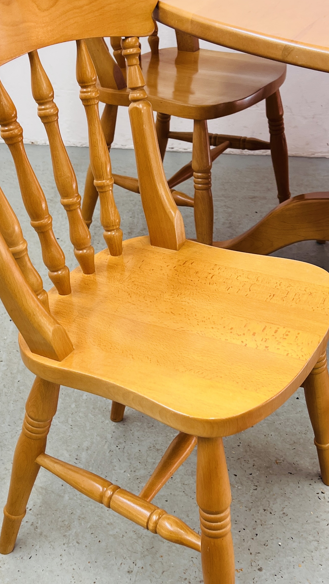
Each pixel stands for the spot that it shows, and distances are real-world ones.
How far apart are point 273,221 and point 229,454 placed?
68 cm

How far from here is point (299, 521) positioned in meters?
1.31

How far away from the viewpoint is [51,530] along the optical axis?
1299 millimetres

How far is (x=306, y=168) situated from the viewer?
8.75 feet

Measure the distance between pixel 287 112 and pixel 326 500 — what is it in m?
1.75

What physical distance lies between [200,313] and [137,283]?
0.15m

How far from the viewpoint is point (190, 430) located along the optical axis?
84 cm

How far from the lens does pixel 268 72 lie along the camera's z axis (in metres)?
1.78

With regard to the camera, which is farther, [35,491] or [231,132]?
[231,132]

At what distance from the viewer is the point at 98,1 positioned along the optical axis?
3.38 feet

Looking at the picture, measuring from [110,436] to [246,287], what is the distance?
60cm

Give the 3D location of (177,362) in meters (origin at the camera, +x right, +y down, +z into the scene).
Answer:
(0.02, 0.10, 0.93)

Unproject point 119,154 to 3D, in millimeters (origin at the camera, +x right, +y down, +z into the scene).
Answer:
(-192, -585, 2814)

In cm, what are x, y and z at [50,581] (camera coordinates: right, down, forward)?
(-22, 55, 120)

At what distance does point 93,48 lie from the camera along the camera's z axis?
1.56m

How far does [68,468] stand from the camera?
108 cm

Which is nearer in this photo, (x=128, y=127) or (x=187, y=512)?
(x=187, y=512)

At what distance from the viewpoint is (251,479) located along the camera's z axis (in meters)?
1.40

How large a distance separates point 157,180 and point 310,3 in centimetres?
37

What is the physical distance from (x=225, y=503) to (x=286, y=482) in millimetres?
542

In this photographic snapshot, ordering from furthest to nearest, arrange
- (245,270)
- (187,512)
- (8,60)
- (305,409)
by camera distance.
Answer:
(305,409) > (187,512) > (245,270) > (8,60)

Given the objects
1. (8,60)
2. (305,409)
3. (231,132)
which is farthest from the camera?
(231,132)

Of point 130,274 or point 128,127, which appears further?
point 128,127
